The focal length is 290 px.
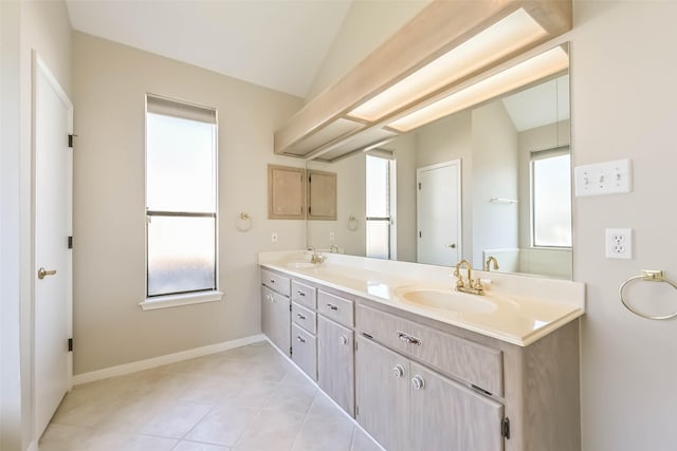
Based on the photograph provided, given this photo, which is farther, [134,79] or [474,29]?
[134,79]

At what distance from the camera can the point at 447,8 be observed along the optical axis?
1.29m

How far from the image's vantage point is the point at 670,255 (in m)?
1.01

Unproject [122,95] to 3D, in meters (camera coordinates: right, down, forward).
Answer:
(-1.79, -1.08, 2.36)

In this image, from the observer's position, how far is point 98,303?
2.26 metres

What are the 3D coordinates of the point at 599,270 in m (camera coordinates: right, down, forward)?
(1.06, 0.19, 1.17)

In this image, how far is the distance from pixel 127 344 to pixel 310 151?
2427mm

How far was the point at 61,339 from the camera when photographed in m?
1.97

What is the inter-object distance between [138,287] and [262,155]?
168cm

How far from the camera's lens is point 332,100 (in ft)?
7.11

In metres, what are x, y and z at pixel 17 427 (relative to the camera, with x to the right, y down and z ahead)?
(-1.53, 0.97, 1.37)

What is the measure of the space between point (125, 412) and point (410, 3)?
3.43m

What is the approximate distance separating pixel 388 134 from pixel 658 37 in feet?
4.64

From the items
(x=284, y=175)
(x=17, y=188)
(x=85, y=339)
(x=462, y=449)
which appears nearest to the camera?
(x=462, y=449)

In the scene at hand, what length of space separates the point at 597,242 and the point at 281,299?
86.0 inches

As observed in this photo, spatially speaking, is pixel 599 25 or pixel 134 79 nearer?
pixel 599 25

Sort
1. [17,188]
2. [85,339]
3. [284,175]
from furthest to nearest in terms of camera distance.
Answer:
[284,175] > [85,339] > [17,188]

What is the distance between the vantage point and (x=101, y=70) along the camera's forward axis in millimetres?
2281

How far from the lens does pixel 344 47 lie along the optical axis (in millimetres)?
2797

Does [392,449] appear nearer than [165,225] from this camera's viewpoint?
Yes

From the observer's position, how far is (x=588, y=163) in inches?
47.0

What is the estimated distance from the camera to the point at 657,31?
1029 mm

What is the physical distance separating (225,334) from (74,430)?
48.4 inches
